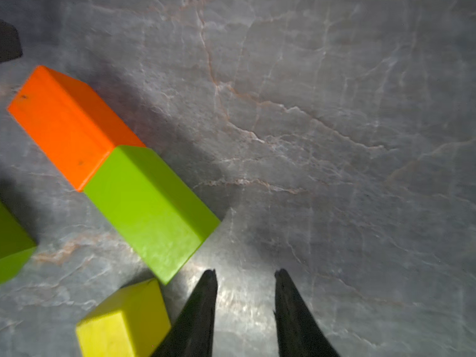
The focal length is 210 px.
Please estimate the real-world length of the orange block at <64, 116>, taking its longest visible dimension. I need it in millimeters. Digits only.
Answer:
57
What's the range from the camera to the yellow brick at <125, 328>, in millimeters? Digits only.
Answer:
100
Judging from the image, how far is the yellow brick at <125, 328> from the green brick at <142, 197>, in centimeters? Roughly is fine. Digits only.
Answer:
6
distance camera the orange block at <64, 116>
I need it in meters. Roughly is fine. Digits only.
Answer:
0.10
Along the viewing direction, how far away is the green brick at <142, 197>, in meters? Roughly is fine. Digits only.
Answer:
0.10
